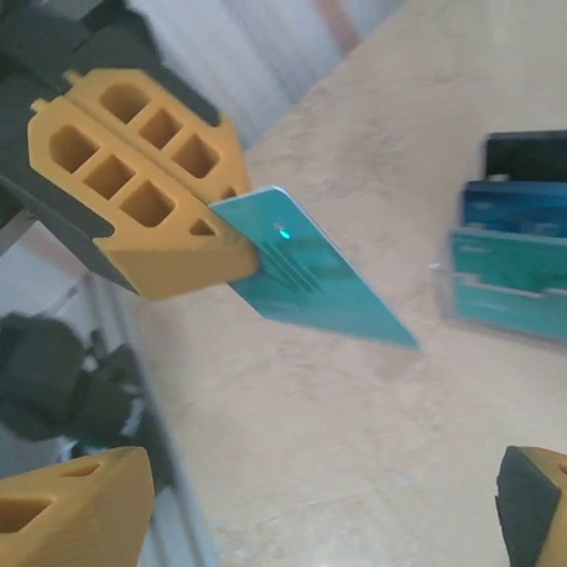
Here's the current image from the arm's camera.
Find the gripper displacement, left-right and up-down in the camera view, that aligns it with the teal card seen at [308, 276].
Before approaching the teal card seen at [308, 276], the arm must first move 0.5 centimetres to the left and 2.0 centimetres up.
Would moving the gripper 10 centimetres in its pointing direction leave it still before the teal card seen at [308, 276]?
No
